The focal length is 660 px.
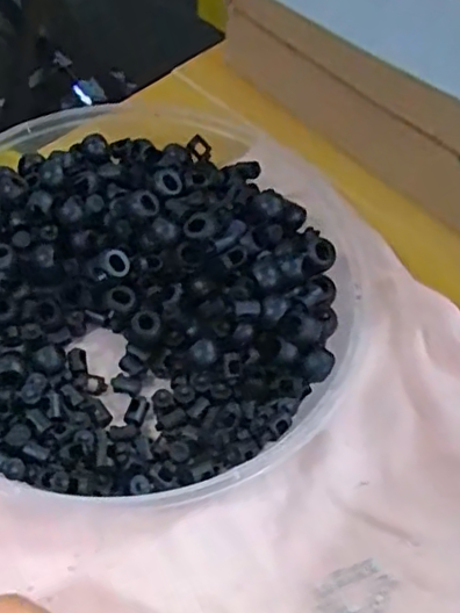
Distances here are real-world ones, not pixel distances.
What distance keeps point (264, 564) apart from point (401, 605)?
0.056m

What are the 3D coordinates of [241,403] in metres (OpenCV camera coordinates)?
(0.004, 0.046, 0.314)

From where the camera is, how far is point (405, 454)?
31.5cm

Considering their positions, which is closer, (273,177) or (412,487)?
(412,487)

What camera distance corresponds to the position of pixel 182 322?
331 millimetres

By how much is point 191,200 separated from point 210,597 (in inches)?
7.55

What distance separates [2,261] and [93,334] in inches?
2.40

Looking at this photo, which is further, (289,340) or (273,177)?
(273,177)

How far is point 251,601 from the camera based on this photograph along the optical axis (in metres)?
0.270

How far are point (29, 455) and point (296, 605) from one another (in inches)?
5.08

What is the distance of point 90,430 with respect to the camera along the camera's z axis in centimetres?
29.7

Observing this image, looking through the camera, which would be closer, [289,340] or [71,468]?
[71,468]

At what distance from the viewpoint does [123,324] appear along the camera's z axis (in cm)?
33.6

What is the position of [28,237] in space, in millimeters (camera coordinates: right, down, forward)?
(-107, -37, 343)

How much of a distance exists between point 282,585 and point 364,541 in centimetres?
4.1

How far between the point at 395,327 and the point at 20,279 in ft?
0.631

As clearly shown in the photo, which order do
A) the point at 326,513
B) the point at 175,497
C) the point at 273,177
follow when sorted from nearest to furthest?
the point at 175,497, the point at 326,513, the point at 273,177

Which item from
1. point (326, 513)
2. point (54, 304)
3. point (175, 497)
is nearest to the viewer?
point (175, 497)

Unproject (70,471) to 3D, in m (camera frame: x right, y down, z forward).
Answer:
(-0.069, 0.072, 0.274)

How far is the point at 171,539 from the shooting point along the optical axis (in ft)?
0.930

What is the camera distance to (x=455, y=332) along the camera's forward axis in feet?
1.121

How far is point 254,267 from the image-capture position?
1.074 feet

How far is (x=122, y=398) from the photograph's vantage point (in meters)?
0.319
